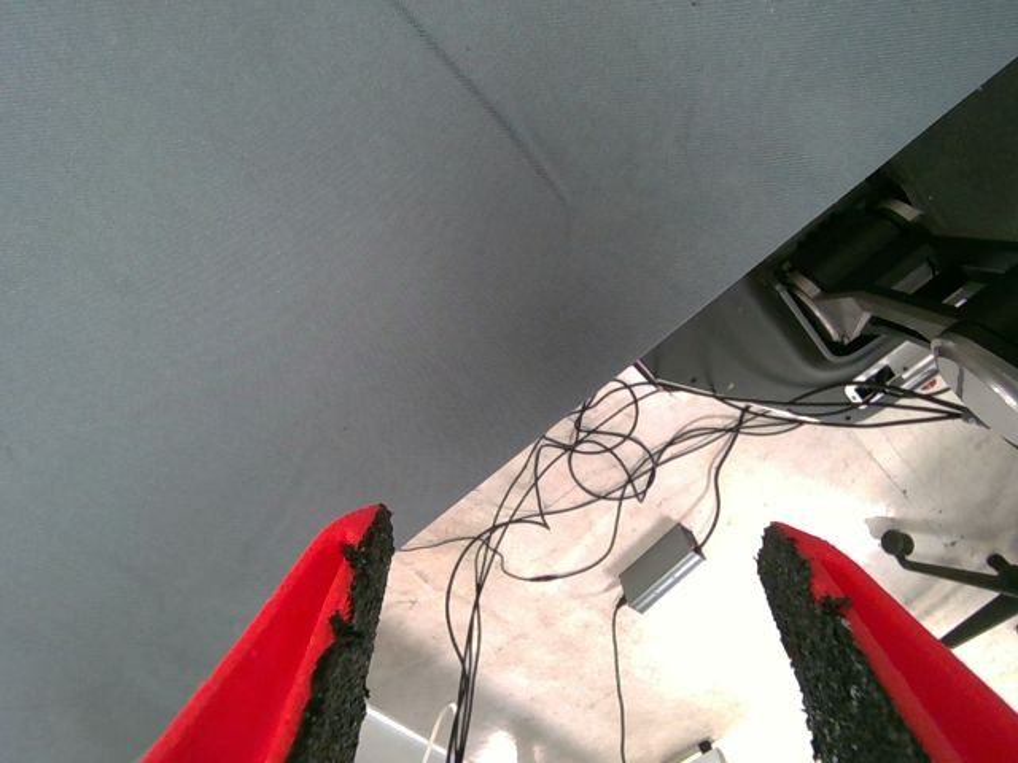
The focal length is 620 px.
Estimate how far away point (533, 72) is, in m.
0.201
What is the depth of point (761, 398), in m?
0.946
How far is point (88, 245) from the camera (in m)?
0.211
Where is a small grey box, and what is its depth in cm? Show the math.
Pixel: (660, 568)
Opposite edges: (622, 602), (694, 537)
Span in pixels = sqrt((694 - 622)^2 + (602 - 537)^2) = 97 px
Real span ≈ 23.4 cm
Distance from the camera = focal length * real span / span in pixels = 620 * 23.4 / 97 = 149.6 cm
